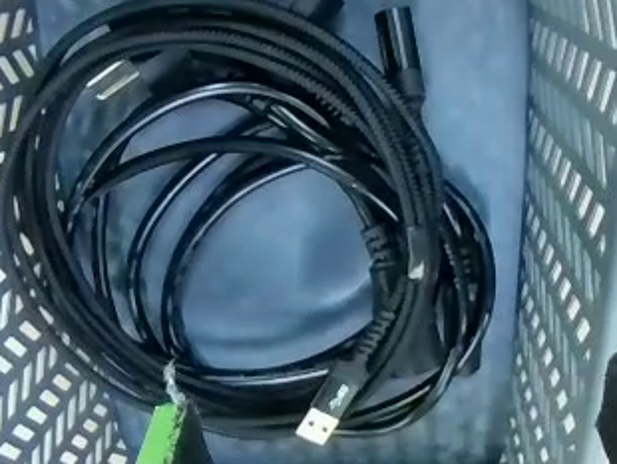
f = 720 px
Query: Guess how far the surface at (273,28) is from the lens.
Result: 23.8 cm, roughly.
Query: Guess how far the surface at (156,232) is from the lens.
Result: 31.7 cm, roughly.
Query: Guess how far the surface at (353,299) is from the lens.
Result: 31.9 cm, roughly.
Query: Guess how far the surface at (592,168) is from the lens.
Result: 18.7 cm, roughly.
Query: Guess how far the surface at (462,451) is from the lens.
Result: 34.6 cm, roughly.
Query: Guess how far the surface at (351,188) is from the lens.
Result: 26.0 cm, roughly.
